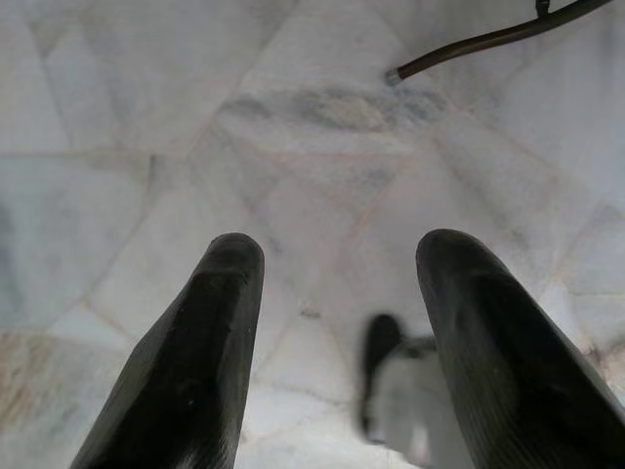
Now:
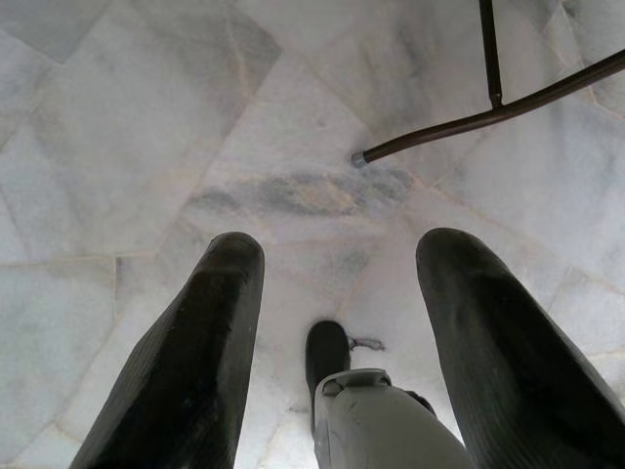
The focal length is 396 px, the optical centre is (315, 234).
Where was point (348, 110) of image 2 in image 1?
[387, 29]
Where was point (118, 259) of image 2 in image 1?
[152, 156]
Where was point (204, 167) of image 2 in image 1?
[240, 75]
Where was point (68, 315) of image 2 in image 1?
[103, 204]
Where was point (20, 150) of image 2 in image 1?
[69, 48]
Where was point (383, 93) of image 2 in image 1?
[424, 13]
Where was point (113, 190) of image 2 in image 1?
[153, 91]
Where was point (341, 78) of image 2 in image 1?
out of view
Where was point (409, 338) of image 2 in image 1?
hidden
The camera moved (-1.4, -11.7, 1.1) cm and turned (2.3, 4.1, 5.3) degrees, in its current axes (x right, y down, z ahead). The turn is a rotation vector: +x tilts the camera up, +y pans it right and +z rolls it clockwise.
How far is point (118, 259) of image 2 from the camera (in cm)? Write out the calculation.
In image 1: (152, 156)
Lens distortion: small
Without the rotation = (152, 156) rotated by (-2.3, -4.1, -5.3) degrees = (113, 187)
Parallax in y = 187 − 259 = -72 px
Pixels from centre = 187 − 234 = -47 px
Depth = (focal length × move down − pixels from centre × move ahead) / parallax = (396 × (-11.7) − (-47) × 1.1) / (-72) = (-4633.2 − (-51.7)) / (-72) = -4581.5 / (-72) = 63.6 cm
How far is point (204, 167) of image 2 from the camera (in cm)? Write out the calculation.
In image 1: (240, 75)
Lens distortion: small
Without the rotation = (240, 75) rotated by (-2.3, -4.1, -5.3) degrees = (198, 99)
Parallax in y = 99 − 167 = -68 px
Pixels from centre = 99 − 234 = -135 px
Depth = (focal length × move down − pixels from centre × move ahead) / parallax = (396 × (-11.7) − (-135) × 1.1) / (-68) = (-4633.2 − (-148.5)) / (-68) = -4484.7 / (-68) = 66.0 cm
